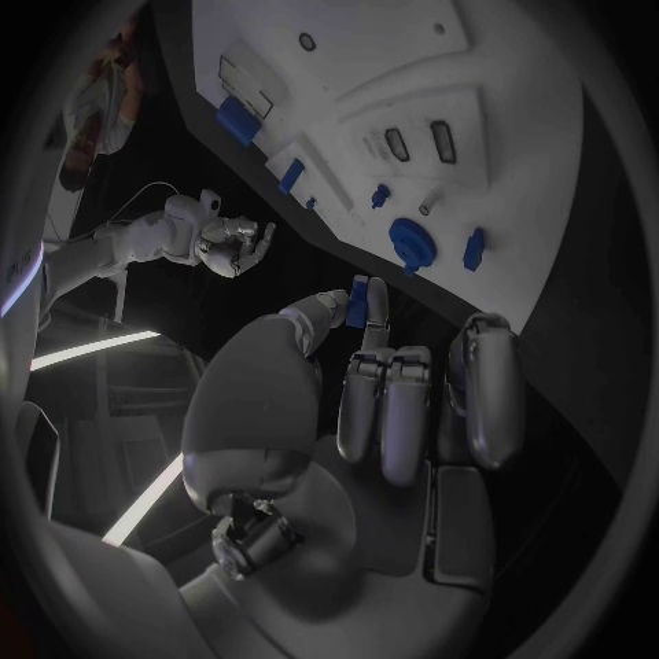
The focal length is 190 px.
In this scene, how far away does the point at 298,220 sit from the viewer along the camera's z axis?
531 millimetres

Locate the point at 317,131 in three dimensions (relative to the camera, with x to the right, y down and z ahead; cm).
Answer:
(-1.4, -16.3, 14.8)

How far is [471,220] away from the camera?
4.46 inches

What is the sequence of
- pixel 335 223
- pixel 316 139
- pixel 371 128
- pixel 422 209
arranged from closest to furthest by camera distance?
pixel 371 128, pixel 422 209, pixel 316 139, pixel 335 223

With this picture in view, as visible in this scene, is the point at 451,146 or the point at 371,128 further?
the point at 371,128

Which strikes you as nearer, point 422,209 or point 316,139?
point 422,209

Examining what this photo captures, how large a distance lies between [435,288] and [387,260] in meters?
0.103

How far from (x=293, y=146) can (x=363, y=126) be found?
0.363 ft

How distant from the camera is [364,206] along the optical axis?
8.85 inches

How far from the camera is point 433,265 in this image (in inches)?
8.51

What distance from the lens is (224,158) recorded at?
415 millimetres

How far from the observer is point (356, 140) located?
123mm

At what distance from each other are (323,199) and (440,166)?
198 mm

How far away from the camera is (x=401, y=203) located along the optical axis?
168mm

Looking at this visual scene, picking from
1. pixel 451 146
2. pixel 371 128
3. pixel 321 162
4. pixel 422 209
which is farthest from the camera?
pixel 321 162

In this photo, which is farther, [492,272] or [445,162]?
[492,272]

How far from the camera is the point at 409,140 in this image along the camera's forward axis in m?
0.091

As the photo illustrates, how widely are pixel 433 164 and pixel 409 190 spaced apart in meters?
0.050

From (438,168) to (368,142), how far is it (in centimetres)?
5.8

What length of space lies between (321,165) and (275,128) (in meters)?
0.078

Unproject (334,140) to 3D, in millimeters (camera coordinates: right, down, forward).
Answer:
(2, -152, 149)

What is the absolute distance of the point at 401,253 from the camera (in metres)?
0.212

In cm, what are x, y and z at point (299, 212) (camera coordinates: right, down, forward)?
(-8.3, -24.9, 44.6)
